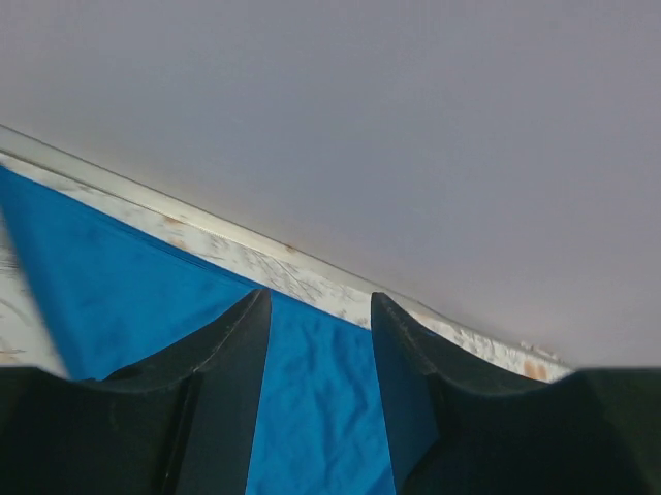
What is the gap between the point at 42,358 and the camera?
0.257 meters

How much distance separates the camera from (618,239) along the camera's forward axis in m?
0.378

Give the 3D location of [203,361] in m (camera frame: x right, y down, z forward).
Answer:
(-0.024, 0.022, 0.082)

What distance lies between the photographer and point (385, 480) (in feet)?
1.286

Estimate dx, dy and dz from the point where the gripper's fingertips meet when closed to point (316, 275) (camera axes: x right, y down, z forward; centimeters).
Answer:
(-0.5, 0.8, 27.3)

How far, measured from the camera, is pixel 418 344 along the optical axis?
9.3 centimetres

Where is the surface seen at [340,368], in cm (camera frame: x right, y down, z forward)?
(1.8, 11.7, 40.2)

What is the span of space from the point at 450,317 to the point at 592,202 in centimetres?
27.6

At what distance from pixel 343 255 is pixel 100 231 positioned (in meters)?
0.238

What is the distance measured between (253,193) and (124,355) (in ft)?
0.542

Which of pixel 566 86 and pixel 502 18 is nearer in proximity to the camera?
pixel 502 18

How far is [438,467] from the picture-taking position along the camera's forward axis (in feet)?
0.222

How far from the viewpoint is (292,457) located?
0.340 metres

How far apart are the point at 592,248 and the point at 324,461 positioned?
327mm

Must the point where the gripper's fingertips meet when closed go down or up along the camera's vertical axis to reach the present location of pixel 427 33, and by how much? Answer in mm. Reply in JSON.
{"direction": "up", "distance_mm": 137}

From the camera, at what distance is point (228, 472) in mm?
91

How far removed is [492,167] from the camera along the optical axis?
12.13 inches

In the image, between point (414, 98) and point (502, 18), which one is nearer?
point (502, 18)

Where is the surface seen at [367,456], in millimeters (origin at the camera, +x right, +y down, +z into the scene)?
(43, 198, 388)

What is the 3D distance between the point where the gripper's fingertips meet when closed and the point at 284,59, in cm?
16.3

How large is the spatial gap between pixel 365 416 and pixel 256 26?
0.349 m

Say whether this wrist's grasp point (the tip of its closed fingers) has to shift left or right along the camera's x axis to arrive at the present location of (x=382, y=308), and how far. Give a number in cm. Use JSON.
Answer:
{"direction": "right", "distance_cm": 2.0}

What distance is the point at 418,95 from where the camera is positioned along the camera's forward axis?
0.838 feet

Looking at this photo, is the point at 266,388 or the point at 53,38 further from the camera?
the point at 266,388

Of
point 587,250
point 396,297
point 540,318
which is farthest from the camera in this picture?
point 540,318

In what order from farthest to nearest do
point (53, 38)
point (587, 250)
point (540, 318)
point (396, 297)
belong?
point (540, 318), point (396, 297), point (587, 250), point (53, 38)

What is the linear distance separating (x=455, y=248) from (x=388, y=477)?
0.781 ft
